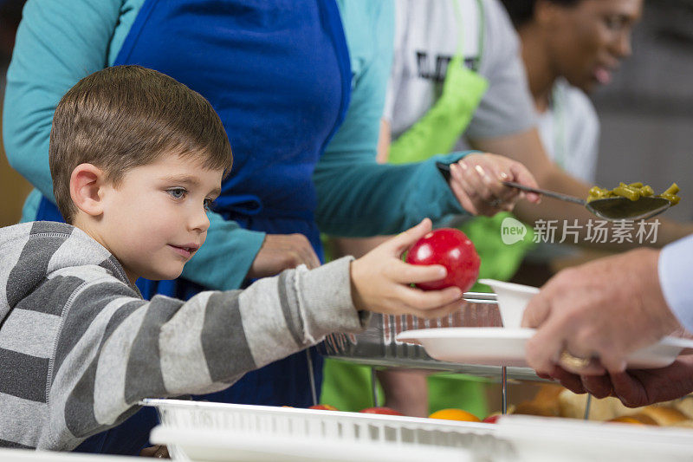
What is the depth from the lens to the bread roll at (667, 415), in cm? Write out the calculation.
Edge pixels: (642, 412), (692, 424)
True size across the view ≈ 6.0 cm
Size in pixels = sqrt((692 - 642)^2 + (424 - 412)^2) = 51 px
Focal length ≈ 2090 px
Depth = focal length * true size / size in pixels = 2090 * 6.0 / 51 = 245.9 cm
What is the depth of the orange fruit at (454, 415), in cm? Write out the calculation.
Edge pixels: (429, 415), (481, 420)
True size across the view ≈ 5.3 cm
Size in pixels = sqrt((481 - 429)^2 + (420 - 415)^2) = 52 px
Depth = focal length * true size / size in pixels = 2090 * 5.3 / 52 = 213.0 cm
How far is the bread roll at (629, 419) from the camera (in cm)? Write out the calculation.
Edge pixels: (606, 421), (659, 425)
True size across the view ≈ 5.9 cm
Size in pixels = sqrt((659 - 606)^2 + (425 - 421)^2) = 53 px
Depth = focal length * true size / size in pixels = 2090 * 5.9 / 53 = 232.7 cm
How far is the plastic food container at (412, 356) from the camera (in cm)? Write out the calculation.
Edge pixels: (320, 351), (530, 369)
True size across the view ≈ 23.0 cm
Size in pixels = sqrt((530 - 320)^2 + (369 - 351)^2) = 211 px
Depth = focal length * true size / size in pixels = 2090 * 23.0 / 211 = 227.8 cm
